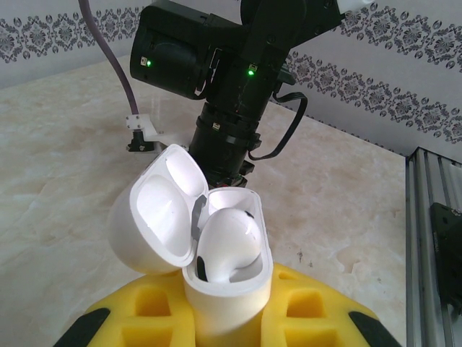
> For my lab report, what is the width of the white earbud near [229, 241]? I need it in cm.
1.5 cm.
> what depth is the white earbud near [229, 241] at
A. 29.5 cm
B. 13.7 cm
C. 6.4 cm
C
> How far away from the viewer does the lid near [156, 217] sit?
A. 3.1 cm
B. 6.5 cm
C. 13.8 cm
B
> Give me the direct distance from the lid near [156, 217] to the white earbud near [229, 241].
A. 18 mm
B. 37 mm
A
